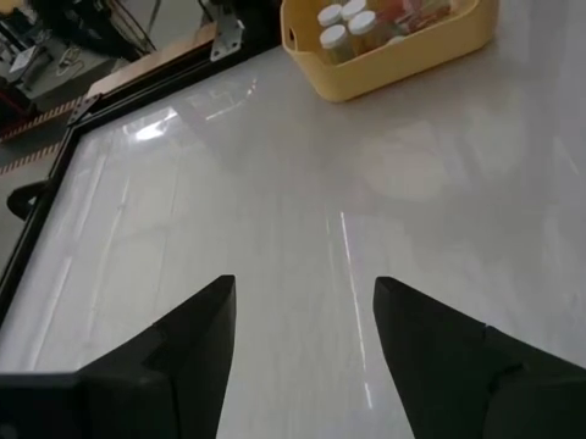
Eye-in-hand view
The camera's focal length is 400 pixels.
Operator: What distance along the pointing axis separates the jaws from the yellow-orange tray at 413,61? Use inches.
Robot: 12.2
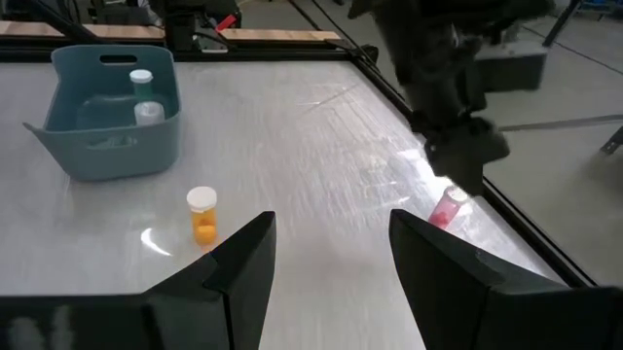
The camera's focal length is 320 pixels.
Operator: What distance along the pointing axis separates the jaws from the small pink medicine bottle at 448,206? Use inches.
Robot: 8.7
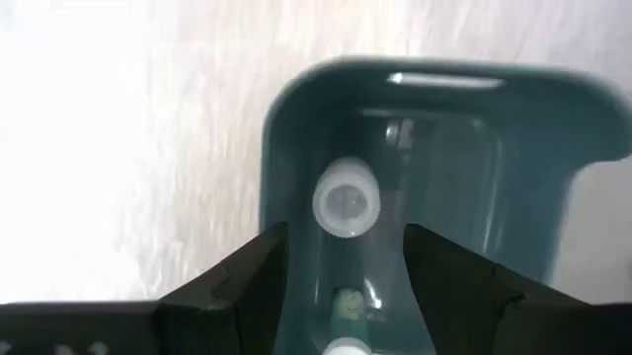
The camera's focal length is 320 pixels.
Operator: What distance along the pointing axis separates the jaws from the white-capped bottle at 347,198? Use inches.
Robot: 1.9
